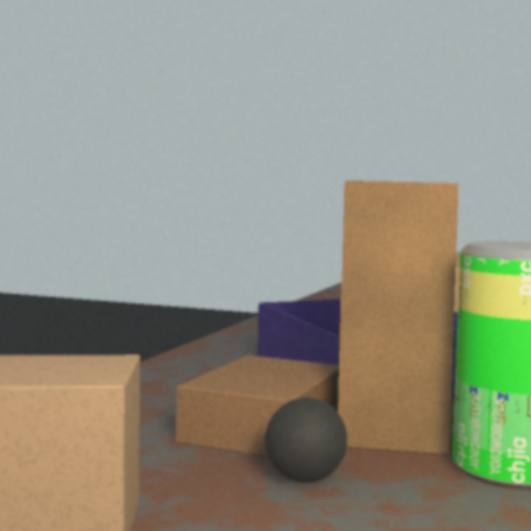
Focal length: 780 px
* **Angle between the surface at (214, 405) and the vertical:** 0°
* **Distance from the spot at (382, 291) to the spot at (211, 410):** 11.8 centimetres
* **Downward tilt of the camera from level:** 6°
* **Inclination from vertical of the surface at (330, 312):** 0°
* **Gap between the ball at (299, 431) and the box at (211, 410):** 0.8 centimetres
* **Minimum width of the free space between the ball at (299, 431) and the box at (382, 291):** 3.3 centimetres
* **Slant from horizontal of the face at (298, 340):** 90°
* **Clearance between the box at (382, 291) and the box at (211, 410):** 0.5 centimetres
